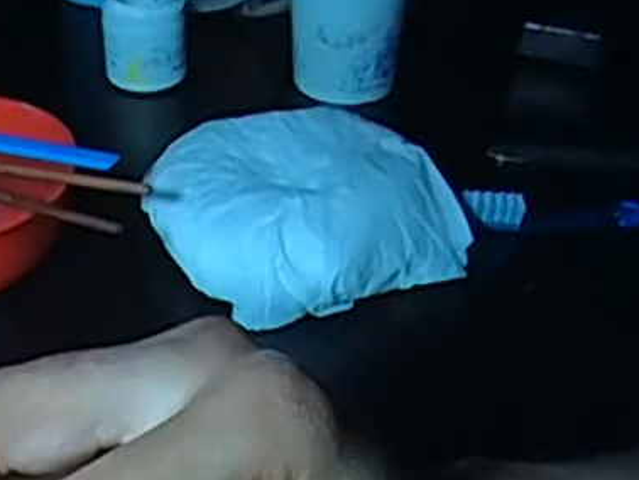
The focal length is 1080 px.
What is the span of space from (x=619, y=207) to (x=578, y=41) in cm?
14.8

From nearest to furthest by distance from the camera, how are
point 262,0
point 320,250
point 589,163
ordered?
point 320,250
point 589,163
point 262,0

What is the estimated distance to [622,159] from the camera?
55.5 centimetres

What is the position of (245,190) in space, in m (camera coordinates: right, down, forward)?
(-0.031, -0.021, 0.451)

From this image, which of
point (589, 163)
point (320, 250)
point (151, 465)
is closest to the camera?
point (151, 465)

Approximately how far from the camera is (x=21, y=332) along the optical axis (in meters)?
0.429

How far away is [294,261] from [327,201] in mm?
31

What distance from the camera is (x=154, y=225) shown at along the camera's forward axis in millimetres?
467

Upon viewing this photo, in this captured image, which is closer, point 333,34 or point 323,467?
point 323,467

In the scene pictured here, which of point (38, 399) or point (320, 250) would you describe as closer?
point (38, 399)

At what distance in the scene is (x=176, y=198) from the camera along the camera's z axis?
0.456m

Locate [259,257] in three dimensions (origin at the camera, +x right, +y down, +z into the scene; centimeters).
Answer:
(-2.4, 0.7, 42.9)

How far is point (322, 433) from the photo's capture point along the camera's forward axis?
0.635ft

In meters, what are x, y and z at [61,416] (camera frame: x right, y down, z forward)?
(-0.049, 0.033, 0.200)

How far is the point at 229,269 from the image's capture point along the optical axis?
43.2 cm

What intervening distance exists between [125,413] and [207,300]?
0.246 m

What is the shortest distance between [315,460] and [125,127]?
44.6cm

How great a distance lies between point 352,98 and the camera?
0.587m

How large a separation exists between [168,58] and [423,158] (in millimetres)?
172

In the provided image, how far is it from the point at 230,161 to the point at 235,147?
1.2cm

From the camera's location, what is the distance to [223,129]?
0.500 metres

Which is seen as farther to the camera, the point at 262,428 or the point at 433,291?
the point at 433,291

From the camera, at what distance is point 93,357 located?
0.679 feet
